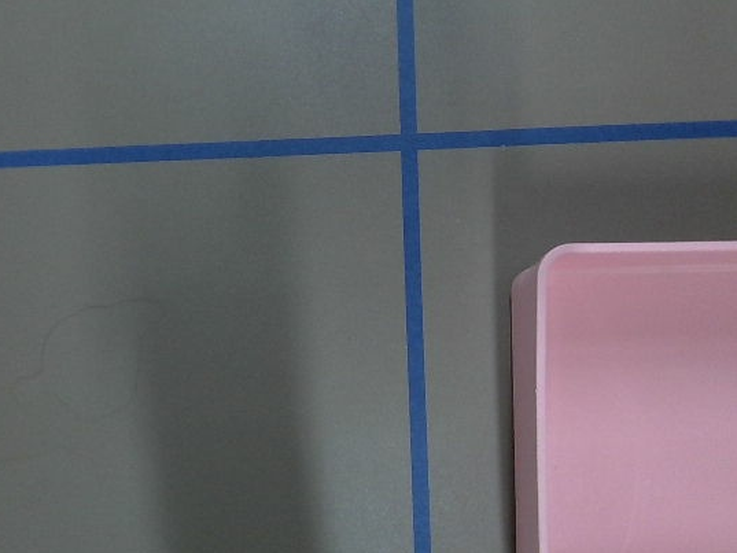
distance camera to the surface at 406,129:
38 cm
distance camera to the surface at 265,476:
38 cm
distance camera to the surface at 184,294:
38 cm
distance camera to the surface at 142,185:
38 cm
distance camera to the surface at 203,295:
38 cm
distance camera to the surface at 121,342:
38 cm
